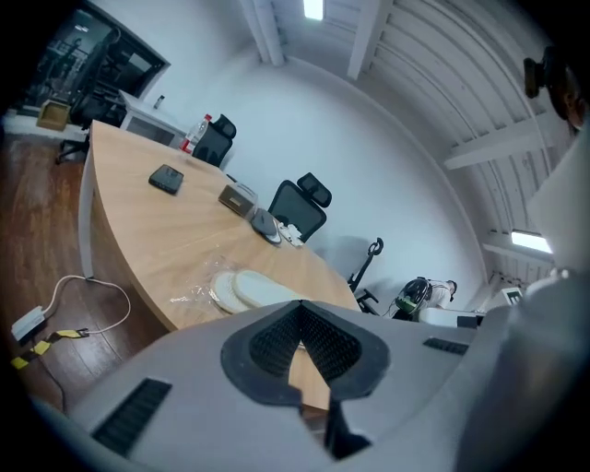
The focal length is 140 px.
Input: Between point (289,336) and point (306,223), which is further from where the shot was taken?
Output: point (306,223)
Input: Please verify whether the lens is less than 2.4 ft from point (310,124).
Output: no
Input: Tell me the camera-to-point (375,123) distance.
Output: 4.5 ft
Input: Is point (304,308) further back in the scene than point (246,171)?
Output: no
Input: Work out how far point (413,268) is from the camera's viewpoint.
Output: 5.5 ft
